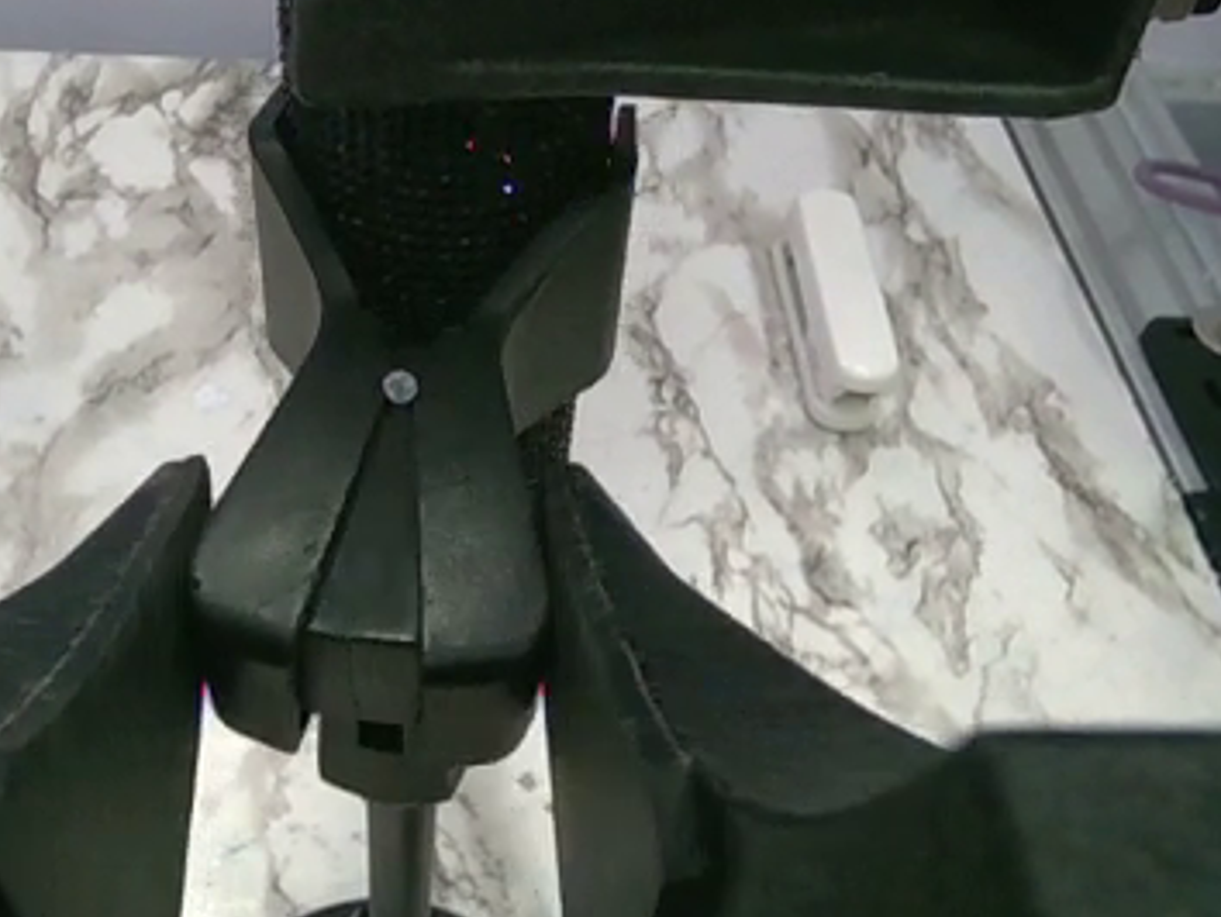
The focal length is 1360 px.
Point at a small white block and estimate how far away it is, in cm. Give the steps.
Location: (836, 305)
Endpoints: (796, 205), (862, 430)
Span in pixels = √((862 - 796)² + (430 - 205)²) = 234 px
Real span ≈ 10.2 cm
Depth = focal length · real span / span in pixels = 1360 · 10.2 / 234 = 59.3 cm
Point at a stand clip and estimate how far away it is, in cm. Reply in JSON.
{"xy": [377, 518], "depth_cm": 13.2}
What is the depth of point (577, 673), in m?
0.10
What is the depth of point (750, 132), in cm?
67.3
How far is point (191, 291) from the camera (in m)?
0.57
